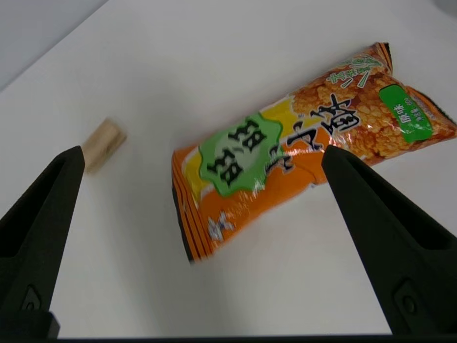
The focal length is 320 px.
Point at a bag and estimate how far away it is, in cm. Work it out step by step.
Pixel: (307, 141)
Edge pixels: (175, 204), (418, 91)
Size in the image = √((418 - 175)² + (204 - 91)²) = 268 px
Physical size ≈ 20.6 cm
Distance from the camera = focal length × physical size / size in the image = 320 × 20.6 / 268 = 24.6 cm
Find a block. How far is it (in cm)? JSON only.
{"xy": [103, 143], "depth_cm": 35.0}
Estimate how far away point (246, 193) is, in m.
0.241
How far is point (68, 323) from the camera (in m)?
0.333
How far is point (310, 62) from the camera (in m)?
0.295
